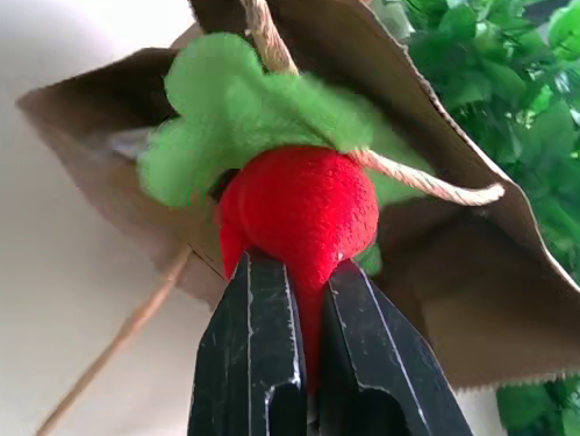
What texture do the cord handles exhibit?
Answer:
The cord handles have a twisted, rope-like texture.
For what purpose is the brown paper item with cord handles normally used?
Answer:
It is normally used for carrying goods, such as shopping or gifts.
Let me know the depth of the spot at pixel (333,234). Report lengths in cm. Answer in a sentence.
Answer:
Seen from the camera, the spot at pixel (333,234) lies at a depth of 8.1 cm.
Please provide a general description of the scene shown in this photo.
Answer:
A dark gripper with two fingers holds a soft red object with green, leaf-like felt pieces beside it. Behind it is an open brown paper bag with twisted cord handles, resting on a pale surface. Green foliage is visible on the right side of the photo.
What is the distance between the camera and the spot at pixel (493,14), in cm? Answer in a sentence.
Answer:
From where the picture was taken, the spot at pixel (493,14) is about 35.4 cm away.
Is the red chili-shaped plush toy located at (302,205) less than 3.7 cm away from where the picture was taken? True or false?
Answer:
false
